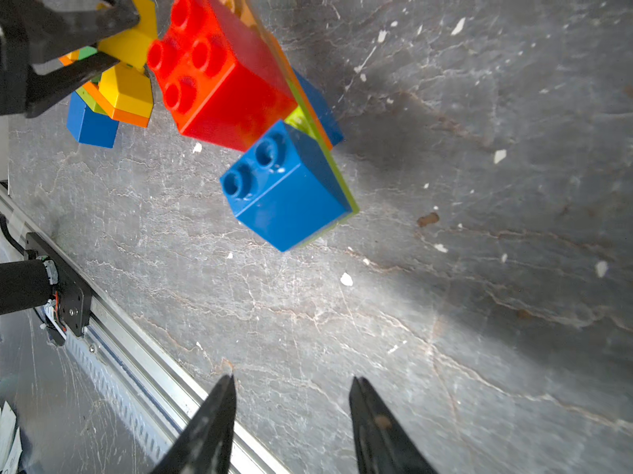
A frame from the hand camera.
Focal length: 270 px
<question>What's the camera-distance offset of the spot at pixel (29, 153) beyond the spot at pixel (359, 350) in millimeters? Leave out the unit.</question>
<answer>211</answer>
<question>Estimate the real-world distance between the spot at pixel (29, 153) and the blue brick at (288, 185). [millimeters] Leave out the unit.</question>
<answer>541</answer>
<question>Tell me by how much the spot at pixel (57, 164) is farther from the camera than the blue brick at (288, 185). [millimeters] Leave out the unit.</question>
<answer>254</answer>
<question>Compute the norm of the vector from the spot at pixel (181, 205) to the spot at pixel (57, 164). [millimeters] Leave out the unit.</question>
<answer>267</answer>
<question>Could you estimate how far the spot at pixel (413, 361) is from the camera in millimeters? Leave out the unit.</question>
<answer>157</answer>
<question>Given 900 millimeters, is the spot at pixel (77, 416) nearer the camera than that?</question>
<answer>yes</answer>
